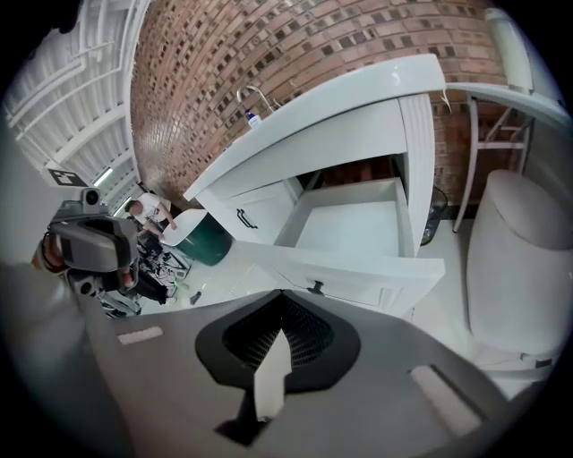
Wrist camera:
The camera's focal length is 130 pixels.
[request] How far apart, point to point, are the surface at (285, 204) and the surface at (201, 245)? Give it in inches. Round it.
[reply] around 50 in
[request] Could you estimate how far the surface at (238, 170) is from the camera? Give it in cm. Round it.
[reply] around 41 cm
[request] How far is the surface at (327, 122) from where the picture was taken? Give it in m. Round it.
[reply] around 0.21 m
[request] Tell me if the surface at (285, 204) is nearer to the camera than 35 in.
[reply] yes
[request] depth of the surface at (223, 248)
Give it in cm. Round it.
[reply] around 146 cm
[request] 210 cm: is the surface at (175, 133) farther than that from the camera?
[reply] no
